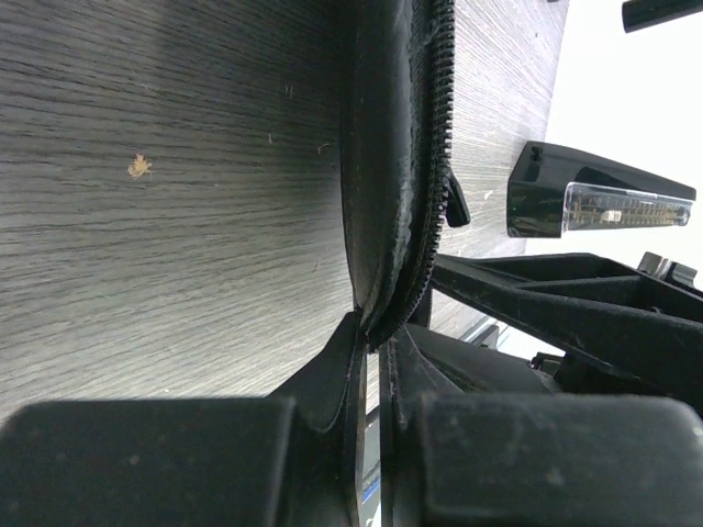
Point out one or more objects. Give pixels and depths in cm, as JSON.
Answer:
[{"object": "wood-grain table", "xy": [132, 220], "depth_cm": 14.7}, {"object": "black zip case", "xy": [387, 132], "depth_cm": 9.4}]

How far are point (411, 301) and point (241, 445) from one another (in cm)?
7.4

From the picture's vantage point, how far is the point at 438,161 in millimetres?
92

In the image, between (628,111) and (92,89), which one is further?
(628,111)

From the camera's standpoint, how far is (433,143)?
91mm

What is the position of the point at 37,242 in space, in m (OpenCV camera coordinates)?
(-0.080, -0.005, 0.126)

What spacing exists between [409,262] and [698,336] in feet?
0.235

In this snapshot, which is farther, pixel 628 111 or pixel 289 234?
pixel 628 111

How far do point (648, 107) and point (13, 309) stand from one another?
0.781 metres

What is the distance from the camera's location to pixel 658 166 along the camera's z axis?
65.9 cm

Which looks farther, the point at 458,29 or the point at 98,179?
the point at 458,29

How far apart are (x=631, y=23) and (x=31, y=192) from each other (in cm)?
62.8

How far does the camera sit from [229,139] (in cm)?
17.4

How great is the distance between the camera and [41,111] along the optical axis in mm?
121

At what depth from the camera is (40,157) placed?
0.122 metres

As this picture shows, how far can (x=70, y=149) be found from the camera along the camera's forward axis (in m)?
0.128

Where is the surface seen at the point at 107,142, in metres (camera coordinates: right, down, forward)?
(-0.068, -0.034, 0.136)

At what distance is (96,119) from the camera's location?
0.433ft
